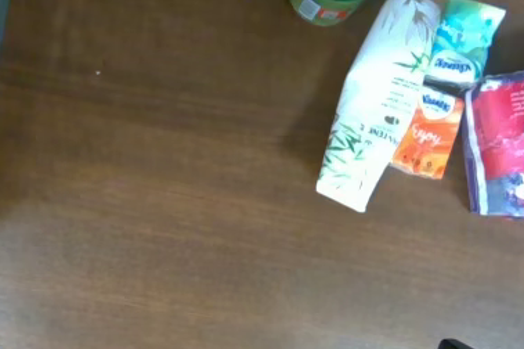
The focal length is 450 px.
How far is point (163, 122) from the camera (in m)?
0.417
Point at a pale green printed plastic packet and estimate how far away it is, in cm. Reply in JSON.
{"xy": [472, 18], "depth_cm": 38.9}
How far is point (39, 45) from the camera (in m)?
0.409
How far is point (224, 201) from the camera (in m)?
0.422
